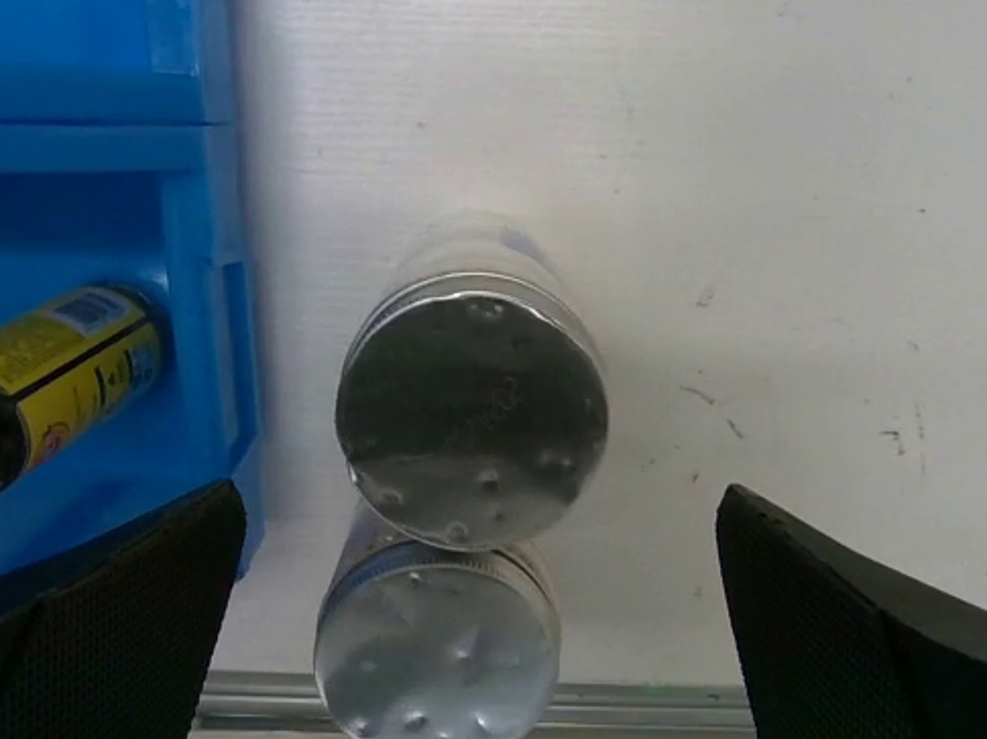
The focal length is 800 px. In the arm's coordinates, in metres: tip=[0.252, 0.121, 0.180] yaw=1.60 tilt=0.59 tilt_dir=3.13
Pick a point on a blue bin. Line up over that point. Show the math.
Blue bin: at (25, 17)
Where the gripper would land: (479, 469)
Gap right in the image ≈ -0.154 m
Gap up in the image ≈ 0.108 m
Image right, in the arm's axes = (cos(yaw), sin(yaw)) = (cos(1.60), sin(1.60)) = (-0.029, 1.000)
Image up, in the arm's axes = (-sin(yaw), cos(yaw)) = (-1.000, -0.029)
Move = gap right · image right + gap up · image up = -0.154 · (-0.029, 1.000) + 0.108 · (-1.000, -0.029) = (-0.104, -0.157) m
New position = tip + move = (0.252, 0.121) + (-0.104, -0.157) = (0.148, -0.036) m
Length of the move = √((-0.104)² + (-0.157)²) = 0.188 m
Lined up before moving (within 0.02 m)? 0.188 ≥ 0.02, so no
